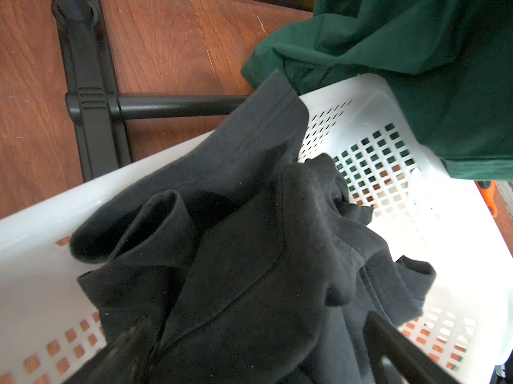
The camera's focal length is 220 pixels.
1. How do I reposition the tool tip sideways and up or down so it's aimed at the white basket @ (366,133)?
right 120 millimetres, then up 38 millimetres
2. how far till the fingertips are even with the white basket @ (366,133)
approximately 187 millimetres
